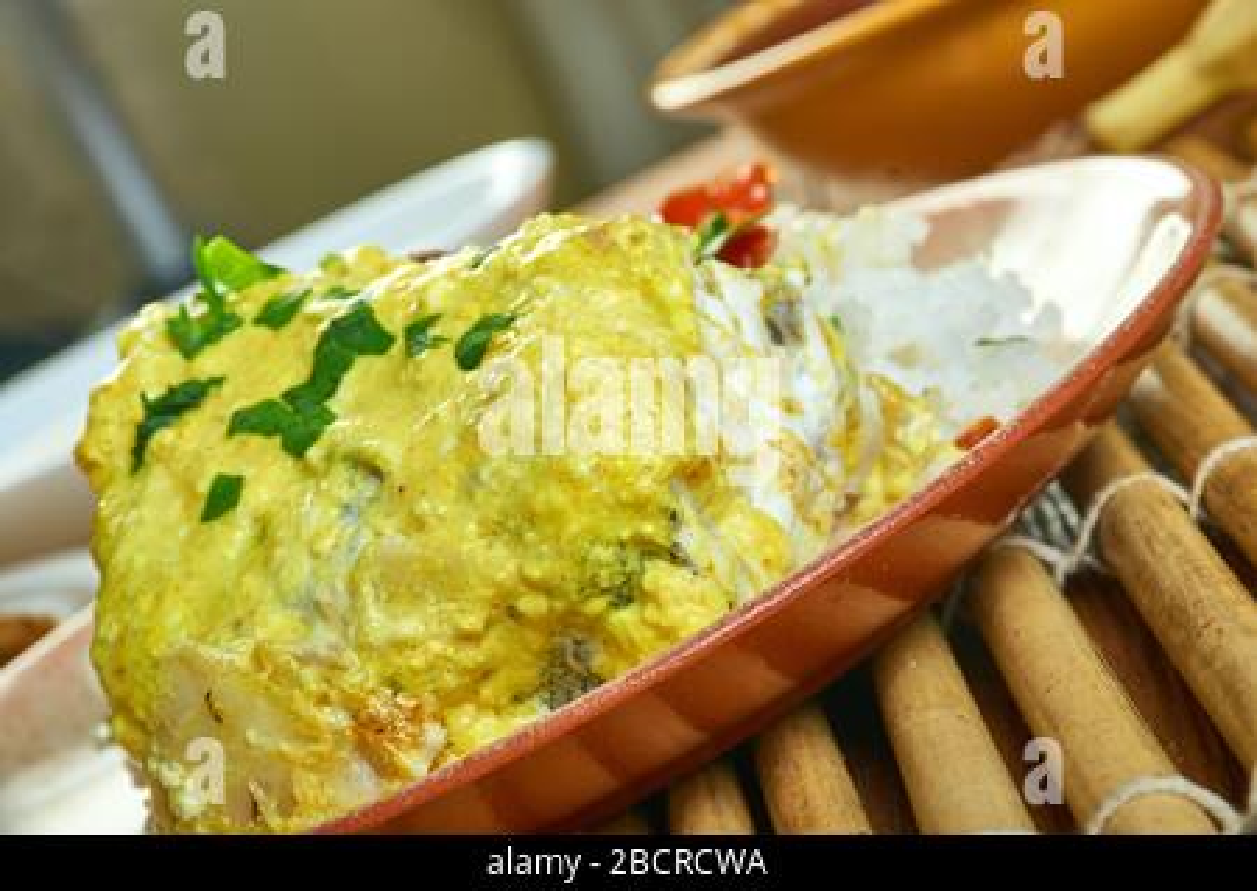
500 millimeters — is the bamboo stick at (1074, 696) closer than that to the camera? Answer yes or no.
yes
200 millimeters — is the chopped parsley garnish at (317, 386) closer than that to the camera? Answer yes or no.
no
300 millimeters — is the red tomato slice at (724, 199) closer than that to the camera? Answer yes or no.
no
700 millimeters — is the cooked fish fillet closer than that to the camera? Answer yes or no.
yes
620 millimeters — is the green herb flake at (213, 294) closer than that to the camera? Answer yes or no.
yes
200 millimeters — is the spot at pixel (425, 747) closer than that to the camera? Answer yes or no.
no
What is the depth value of the spot at pixel (646, 314) (millimetres)?
333 millimeters
what is distance between the green herb flake at (213, 294) and the cooked fish fillet at (431, 534)
(Unit: millimetres)
70 millimeters
